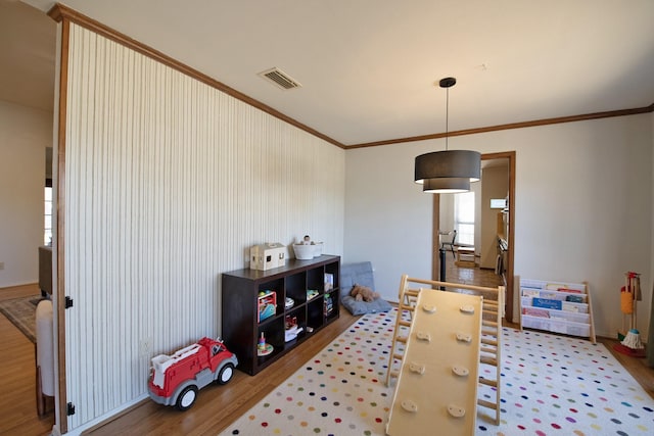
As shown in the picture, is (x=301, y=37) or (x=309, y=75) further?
(x=309, y=75)

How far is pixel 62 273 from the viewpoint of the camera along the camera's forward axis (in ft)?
5.14

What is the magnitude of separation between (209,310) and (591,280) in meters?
4.15

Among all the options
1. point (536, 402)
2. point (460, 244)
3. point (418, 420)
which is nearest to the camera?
point (418, 420)

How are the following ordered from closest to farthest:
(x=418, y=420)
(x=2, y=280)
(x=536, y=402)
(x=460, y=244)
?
1. (x=418, y=420)
2. (x=536, y=402)
3. (x=2, y=280)
4. (x=460, y=244)

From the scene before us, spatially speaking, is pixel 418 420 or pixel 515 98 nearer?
pixel 418 420

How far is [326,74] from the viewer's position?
2277 mm

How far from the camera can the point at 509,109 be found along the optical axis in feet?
9.80

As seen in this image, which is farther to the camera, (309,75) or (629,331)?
(629,331)

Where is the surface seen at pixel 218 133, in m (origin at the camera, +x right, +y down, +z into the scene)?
(-1.00, -0.78, 2.49)

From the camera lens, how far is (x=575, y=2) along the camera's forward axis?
4.83 feet

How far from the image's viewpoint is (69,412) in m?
1.60

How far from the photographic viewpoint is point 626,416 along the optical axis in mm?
1845

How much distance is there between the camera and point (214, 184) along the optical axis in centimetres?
246

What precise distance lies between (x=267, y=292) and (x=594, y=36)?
10.2ft

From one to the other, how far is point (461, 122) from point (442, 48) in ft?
5.73

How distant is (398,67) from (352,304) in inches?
115

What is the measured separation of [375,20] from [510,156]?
2.81 m

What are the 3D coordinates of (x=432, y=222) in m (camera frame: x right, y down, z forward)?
(1.54, 0.06, 3.96)

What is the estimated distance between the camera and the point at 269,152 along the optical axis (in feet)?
10.1

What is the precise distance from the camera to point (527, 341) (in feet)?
9.68

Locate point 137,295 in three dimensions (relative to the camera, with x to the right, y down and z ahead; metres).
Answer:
(-1.34, 0.55, 1.92)

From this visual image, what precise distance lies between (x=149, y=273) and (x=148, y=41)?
162 centimetres
